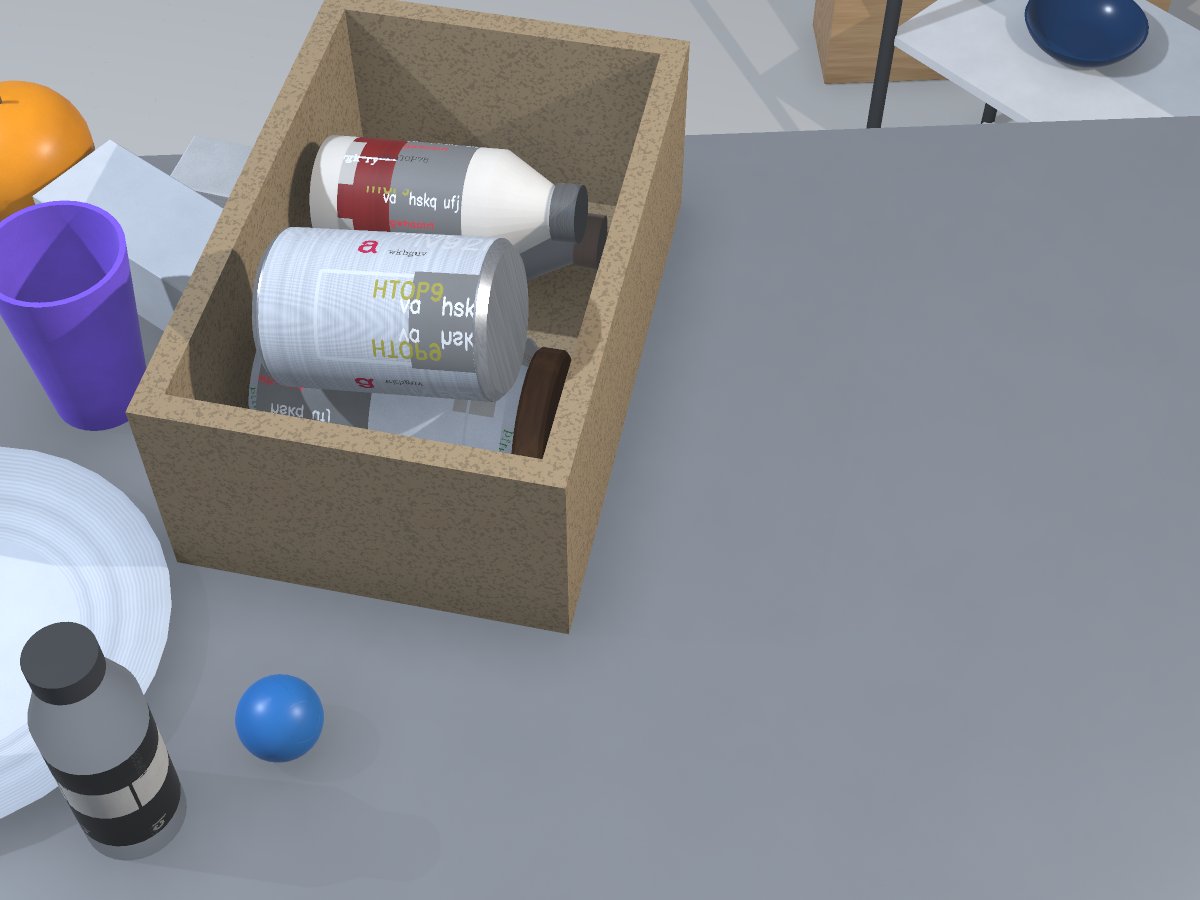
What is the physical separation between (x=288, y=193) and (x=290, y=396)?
122 millimetres

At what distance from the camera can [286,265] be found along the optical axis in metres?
0.78

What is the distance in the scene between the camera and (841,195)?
102.5 centimetres

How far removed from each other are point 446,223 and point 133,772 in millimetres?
317

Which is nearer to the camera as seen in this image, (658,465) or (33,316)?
(33,316)

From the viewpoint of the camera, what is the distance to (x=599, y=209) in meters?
1.01

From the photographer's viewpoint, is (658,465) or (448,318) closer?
(448,318)

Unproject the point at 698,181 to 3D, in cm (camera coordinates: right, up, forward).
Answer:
(5.8, 15.9, 103.2)

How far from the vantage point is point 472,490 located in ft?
2.51

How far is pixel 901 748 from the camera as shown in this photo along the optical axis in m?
0.81

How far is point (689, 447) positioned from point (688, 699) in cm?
14.9

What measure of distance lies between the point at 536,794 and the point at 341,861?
9.2cm

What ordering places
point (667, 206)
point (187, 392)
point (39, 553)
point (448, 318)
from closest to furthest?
point (448, 318) → point (187, 392) → point (39, 553) → point (667, 206)

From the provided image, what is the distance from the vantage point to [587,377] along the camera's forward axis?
785 millimetres

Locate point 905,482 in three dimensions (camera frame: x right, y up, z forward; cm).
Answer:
(15.7, -1.7, 89.9)

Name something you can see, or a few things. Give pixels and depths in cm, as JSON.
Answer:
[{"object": "cup", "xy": [82, 328], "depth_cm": 84.6}, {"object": "can", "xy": [391, 313], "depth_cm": 76.2}]

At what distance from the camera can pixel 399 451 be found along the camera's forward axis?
0.76m

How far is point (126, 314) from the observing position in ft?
2.85
